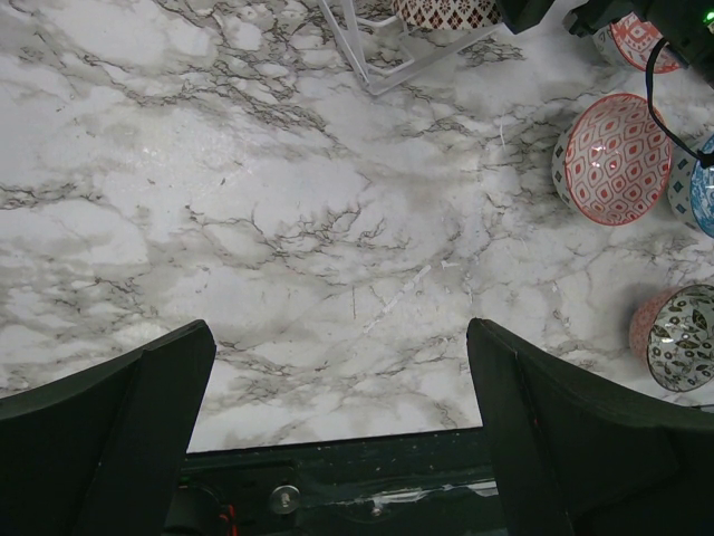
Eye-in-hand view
Q: Estimate depth: the spot at x=650, y=505. Answer in metres. Number only.
A: 0.059
Q: Could you check which is nearer to the camera, the spot at x=100, y=441 or the spot at x=614, y=485?
A: spot at x=614, y=485
Q: The spot at x=677, y=168 is how far from the camera (metres)? Number only.
A: 0.442
Q: Can you tell how far the spot at x=181, y=439 is from the camera (metres)? Number only.
A: 0.123
